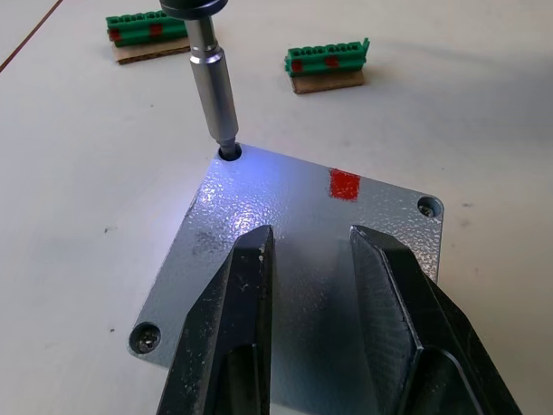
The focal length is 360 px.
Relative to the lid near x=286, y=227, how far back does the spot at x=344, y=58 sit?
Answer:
3.8 inches behind.
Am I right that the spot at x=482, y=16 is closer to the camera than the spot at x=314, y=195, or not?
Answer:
no
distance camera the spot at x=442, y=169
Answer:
Depth: 7.3 inches.
